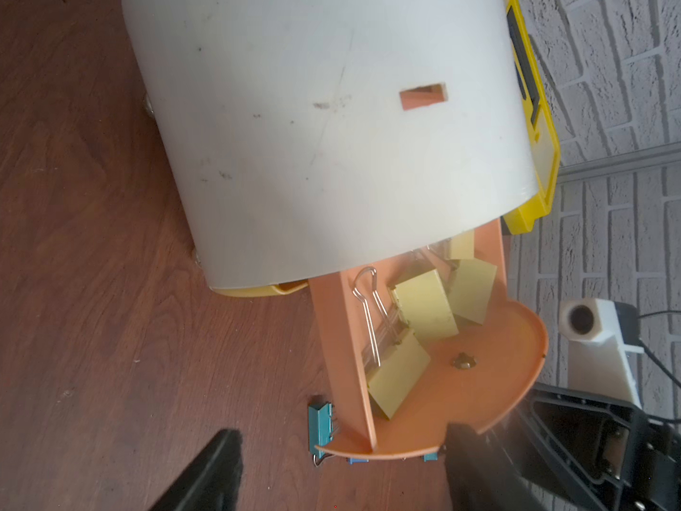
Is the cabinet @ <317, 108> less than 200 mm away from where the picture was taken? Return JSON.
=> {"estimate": true}
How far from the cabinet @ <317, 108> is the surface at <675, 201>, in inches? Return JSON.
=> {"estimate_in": 33.8}
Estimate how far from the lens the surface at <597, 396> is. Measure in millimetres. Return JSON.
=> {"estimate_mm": 213}
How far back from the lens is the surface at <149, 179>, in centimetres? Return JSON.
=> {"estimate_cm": 27.8}
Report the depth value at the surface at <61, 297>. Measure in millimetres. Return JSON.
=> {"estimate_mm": 238}
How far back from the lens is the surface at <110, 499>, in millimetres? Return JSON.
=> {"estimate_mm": 253}
